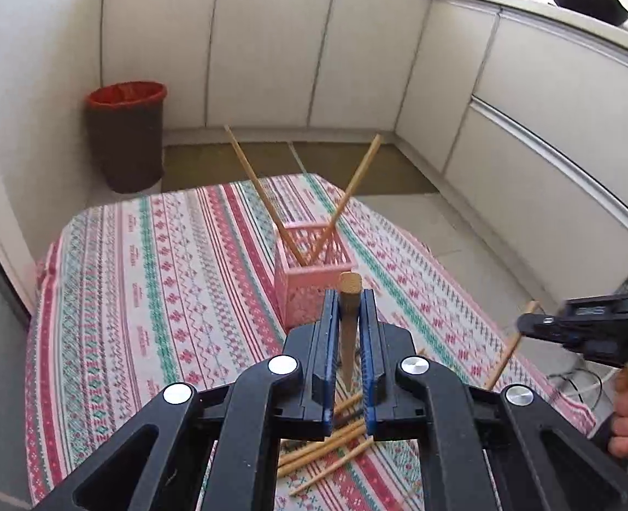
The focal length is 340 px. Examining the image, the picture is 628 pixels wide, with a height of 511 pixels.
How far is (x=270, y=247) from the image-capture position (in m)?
0.50

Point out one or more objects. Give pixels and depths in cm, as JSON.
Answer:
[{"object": "basket", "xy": [316, 279], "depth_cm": 34.6}]

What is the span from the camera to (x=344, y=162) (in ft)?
4.17

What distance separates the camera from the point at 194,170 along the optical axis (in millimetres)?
1084

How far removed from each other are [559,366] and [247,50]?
1.37 metres

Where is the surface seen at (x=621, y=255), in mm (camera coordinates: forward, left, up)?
(535, -695, -25)

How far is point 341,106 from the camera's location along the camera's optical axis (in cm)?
125.3

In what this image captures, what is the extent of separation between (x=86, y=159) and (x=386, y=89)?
1.15m

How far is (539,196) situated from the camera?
0.75 m

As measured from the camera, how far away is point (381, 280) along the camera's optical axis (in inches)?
18.94

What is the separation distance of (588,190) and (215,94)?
120.5 centimetres

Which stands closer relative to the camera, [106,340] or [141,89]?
[106,340]

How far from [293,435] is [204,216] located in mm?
483

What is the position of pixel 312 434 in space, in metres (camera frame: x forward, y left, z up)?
(0.072, 0.001, -0.043)

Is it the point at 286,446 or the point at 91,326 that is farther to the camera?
the point at 91,326

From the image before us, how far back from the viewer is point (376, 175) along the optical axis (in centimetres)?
124.0

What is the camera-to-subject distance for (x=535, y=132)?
0.72 meters

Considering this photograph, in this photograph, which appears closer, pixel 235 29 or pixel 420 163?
pixel 235 29
